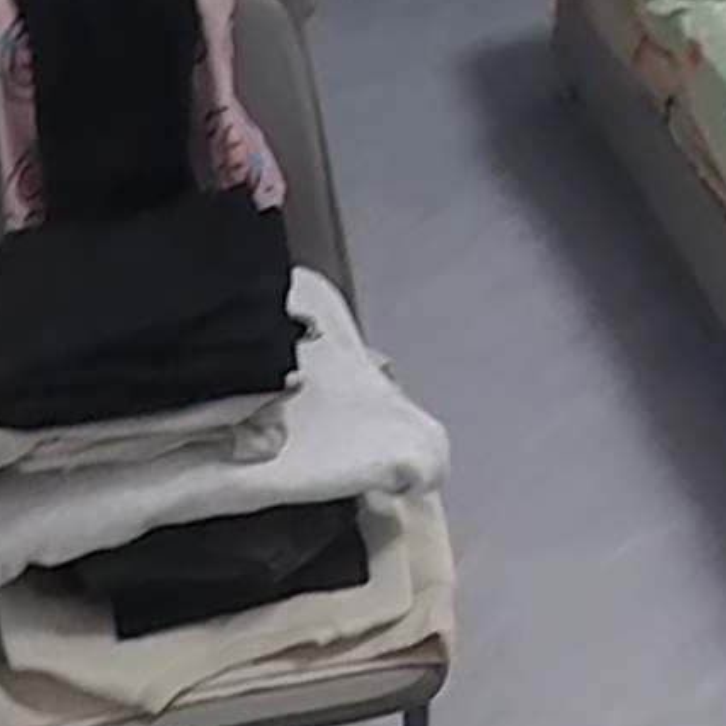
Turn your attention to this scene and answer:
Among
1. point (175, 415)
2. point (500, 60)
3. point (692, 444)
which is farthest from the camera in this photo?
point (500, 60)

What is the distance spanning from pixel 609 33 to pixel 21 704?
53.34 inches

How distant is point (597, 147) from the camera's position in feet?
6.34

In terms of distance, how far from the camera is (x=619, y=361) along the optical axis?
1.78 m

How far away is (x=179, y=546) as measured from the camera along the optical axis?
3.104ft

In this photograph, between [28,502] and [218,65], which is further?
[218,65]

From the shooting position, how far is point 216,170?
1.04 metres

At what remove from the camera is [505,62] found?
80.01 inches

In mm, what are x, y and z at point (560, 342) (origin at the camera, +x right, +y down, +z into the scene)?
(317, -32, 1858)

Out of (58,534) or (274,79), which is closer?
(58,534)

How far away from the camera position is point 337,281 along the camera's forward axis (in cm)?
110.9

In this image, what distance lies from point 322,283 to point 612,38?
36.41 inches

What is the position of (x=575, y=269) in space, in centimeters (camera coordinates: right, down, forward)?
(34.4, -15.1, 188.0)

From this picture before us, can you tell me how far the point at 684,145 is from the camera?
5.393 feet

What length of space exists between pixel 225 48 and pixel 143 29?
0.237 ft

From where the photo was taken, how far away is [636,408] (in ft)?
5.70

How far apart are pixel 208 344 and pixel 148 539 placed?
184 mm

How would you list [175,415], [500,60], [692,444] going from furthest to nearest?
[500,60]
[692,444]
[175,415]

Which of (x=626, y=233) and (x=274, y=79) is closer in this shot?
(x=274, y=79)

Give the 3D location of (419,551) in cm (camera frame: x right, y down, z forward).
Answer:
(5.0, 16.8, 101.1)

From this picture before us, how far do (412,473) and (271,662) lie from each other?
20.4cm

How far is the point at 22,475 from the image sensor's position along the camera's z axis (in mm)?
908

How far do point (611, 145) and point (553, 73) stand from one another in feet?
0.79
